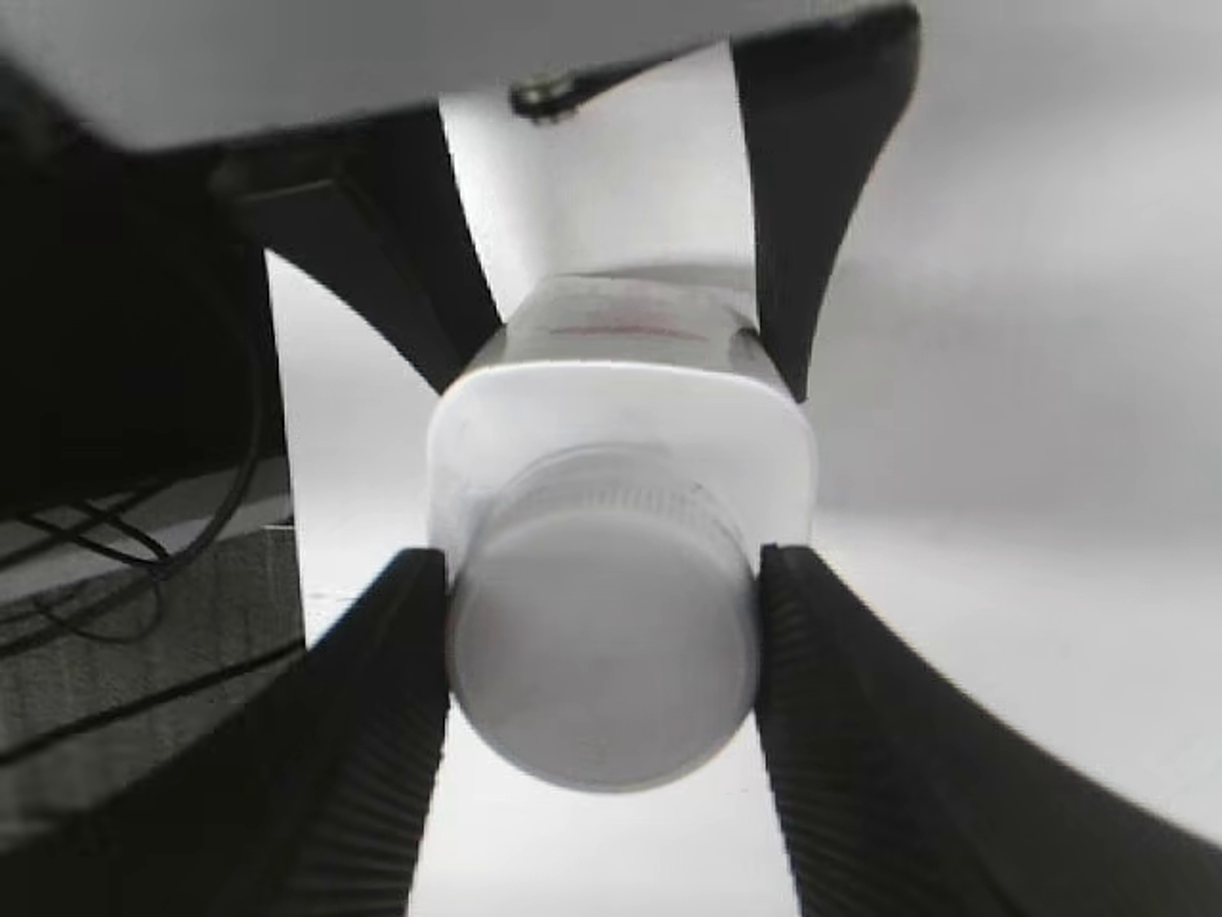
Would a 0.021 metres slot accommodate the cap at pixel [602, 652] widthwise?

No.

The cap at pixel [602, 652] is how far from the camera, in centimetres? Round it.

Approx. 11 centimetres.

